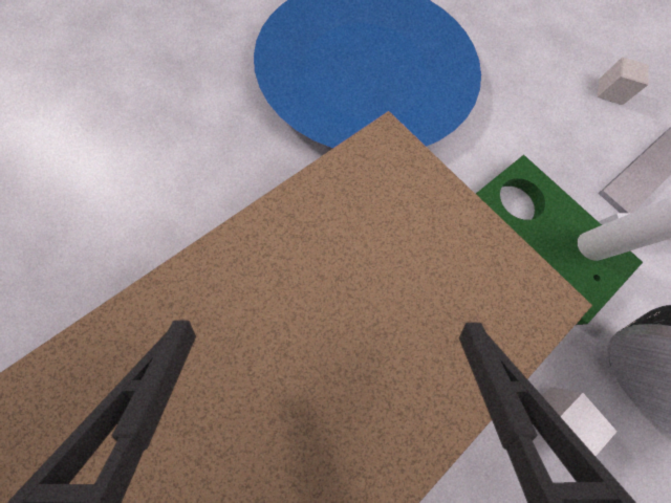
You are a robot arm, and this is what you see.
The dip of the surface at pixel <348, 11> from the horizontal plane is 21°.
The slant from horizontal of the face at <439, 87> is 21°.
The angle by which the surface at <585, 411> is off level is 0°.
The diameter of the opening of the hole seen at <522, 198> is 36 millimetres.
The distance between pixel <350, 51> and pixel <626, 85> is 250 millimetres.
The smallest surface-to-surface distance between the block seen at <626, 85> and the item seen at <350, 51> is 120 millimetres.
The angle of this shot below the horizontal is 72°.
